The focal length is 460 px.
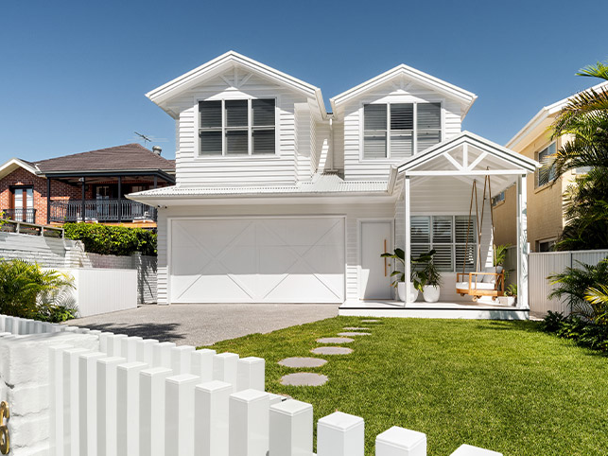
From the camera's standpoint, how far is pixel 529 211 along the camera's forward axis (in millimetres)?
15414

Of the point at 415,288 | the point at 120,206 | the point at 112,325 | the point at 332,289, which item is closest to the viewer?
the point at 112,325

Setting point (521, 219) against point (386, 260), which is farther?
point (386, 260)

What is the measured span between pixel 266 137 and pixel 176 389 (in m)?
12.5

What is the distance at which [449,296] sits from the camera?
1205 cm

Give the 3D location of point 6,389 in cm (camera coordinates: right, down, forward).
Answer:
(-131, 71, 204)

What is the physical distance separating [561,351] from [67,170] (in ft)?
70.1

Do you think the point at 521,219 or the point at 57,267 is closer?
the point at 521,219

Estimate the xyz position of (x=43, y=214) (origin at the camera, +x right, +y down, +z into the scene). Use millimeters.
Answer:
(-12728, -674, 22656)

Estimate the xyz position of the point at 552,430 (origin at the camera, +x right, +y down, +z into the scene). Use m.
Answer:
(1.73, 1.41, 3.19)

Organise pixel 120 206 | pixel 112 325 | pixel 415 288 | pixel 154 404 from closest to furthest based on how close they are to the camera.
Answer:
pixel 154 404
pixel 112 325
pixel 415 288
pixel 120 206

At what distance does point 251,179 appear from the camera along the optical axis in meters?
13.5

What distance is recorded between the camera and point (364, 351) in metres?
5.83

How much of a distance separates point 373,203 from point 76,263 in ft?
28.7

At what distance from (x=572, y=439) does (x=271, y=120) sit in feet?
38.7

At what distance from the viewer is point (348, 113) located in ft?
44.8

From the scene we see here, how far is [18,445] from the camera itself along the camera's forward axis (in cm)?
200

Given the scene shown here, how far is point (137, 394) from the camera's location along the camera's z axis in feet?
5.45

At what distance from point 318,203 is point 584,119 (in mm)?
6841

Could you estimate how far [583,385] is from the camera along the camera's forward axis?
4.26 meters

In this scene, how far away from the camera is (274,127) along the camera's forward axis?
13.5 m

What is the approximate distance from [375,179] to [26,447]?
12.1 meters

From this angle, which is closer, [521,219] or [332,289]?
[521,219]
